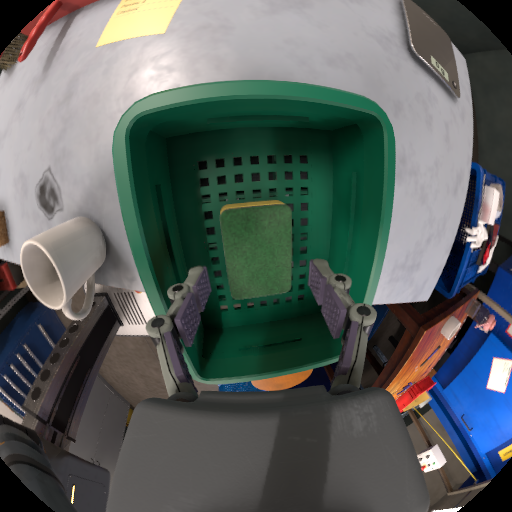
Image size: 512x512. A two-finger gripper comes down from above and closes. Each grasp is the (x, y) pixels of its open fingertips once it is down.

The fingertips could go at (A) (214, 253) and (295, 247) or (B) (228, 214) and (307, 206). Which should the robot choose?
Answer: A

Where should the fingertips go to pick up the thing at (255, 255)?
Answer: [[214, 251], [295, 242]]

